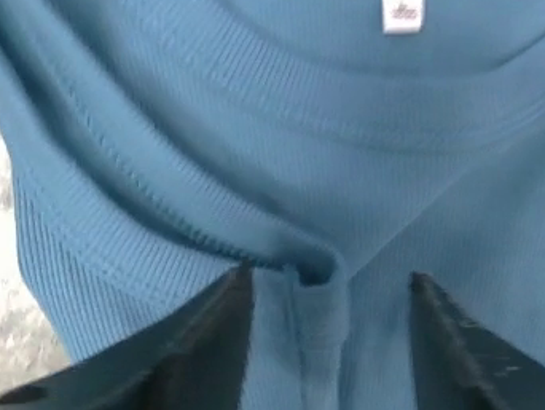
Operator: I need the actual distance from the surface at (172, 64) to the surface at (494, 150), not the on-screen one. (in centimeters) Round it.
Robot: 10 cm
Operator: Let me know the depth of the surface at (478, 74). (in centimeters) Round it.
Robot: 18 cm
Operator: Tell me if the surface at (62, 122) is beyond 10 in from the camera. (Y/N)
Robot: N
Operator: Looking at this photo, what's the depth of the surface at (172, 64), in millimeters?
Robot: 171 mm
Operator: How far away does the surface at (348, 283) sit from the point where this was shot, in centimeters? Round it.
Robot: 19 cm
